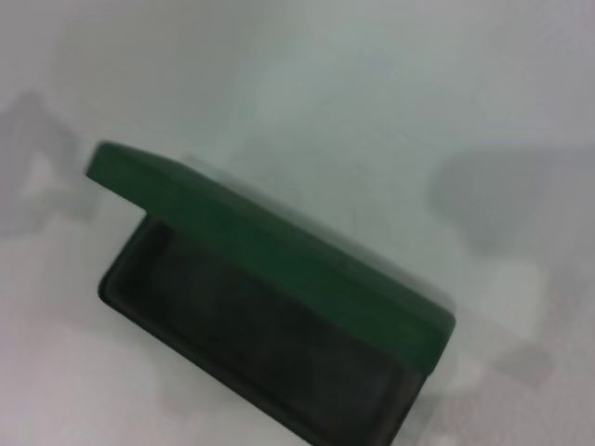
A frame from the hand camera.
So how far away from us is the point at [387, 250] in this picture? Tell me briefly. Answer: Around 0.288 m.
The point at [175, 86] is how far from the point at [387, 250]? Tell me briefly. Answer: Approximately 0.160 m.
Is it the case that the point at [143, 404] is closer to the camera than the point at [175, 86]? Reply YES or NO. Answer: YES
Does the point at [575, 416] or the point at [115, 334] sit farther from the camera? Tell me briefly. Answer: Farther: the point at [115, 334]
